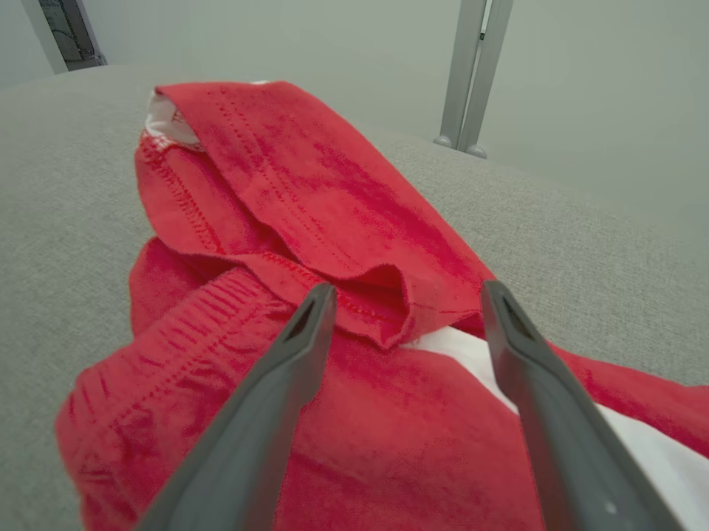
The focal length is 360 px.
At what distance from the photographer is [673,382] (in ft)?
0.49

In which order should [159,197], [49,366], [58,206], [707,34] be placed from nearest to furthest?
[159,197] → [49,366] → [58,206] → [707,34]

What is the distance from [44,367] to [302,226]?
139mm

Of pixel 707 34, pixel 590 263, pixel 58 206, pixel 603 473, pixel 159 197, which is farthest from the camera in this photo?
pixel 707 34

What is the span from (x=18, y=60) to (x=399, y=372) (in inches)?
42.40

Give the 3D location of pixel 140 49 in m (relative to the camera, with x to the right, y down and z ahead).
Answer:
(-0.543, -0.554, 0.971)

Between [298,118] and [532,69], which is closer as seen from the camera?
[298,118]

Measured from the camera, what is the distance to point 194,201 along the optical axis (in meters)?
0.15

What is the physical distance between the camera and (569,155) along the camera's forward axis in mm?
577

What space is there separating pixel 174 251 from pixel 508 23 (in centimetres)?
59.6

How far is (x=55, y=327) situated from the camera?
191 millimetres

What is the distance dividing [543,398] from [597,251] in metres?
0.22

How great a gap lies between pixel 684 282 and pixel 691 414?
0.428 feet

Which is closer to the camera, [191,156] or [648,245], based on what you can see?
[191,156]

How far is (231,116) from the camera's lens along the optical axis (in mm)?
150

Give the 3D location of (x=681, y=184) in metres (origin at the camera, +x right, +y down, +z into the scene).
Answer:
(0.509, -0.127, 0.507)

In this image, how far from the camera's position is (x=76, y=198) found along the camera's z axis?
10.46 inches

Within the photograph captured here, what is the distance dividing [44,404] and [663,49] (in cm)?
70.1

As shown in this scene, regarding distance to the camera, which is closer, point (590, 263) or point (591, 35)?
point (590, 263)

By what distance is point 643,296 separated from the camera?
0.676 ft

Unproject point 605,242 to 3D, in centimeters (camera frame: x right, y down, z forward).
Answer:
(18.4, -1.7, 24.7)

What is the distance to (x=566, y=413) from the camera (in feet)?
0.21

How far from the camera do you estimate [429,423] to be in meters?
0.10
